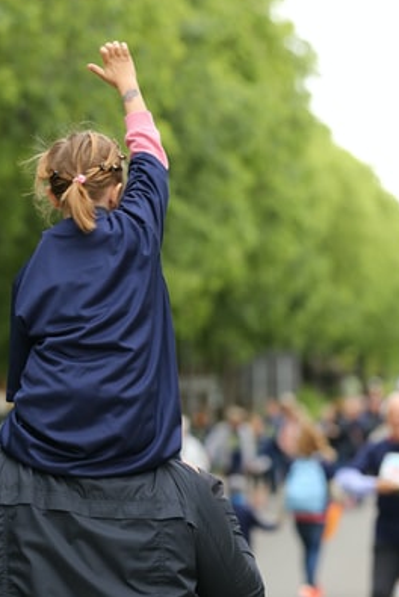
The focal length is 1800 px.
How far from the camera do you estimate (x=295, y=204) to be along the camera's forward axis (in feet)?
123

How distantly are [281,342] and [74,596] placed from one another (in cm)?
4296

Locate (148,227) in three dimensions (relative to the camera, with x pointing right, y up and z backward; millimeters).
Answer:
(-94, 132, -3347)

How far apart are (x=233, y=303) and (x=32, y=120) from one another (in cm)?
1687

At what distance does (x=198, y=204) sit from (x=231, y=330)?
11.1 m

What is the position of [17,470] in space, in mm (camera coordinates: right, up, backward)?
(-331, -313, -3257)

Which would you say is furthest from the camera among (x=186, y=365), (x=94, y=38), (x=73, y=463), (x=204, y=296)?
(x=186, y=365)

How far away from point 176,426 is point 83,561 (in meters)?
0.31

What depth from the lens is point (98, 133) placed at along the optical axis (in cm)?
346

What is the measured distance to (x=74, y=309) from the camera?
3.28 metres

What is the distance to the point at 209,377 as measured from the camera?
191 feet

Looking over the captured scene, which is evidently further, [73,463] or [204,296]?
[204,296]

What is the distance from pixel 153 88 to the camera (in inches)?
947

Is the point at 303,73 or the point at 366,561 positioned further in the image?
the point at 303,73

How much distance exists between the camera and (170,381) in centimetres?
334

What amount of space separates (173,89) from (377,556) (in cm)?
1657

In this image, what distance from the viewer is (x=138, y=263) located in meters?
3.32

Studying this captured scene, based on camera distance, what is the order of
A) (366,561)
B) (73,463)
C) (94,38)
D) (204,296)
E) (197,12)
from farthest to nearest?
(204,296), (197,12), (94,38), (366,561), (73,463)

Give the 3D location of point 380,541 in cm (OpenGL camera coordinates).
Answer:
(102, -138, -1017)

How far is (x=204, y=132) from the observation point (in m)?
28.1

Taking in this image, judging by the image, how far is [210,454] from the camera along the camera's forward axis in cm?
2607

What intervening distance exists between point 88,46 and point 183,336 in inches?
496

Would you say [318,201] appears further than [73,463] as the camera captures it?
Yes
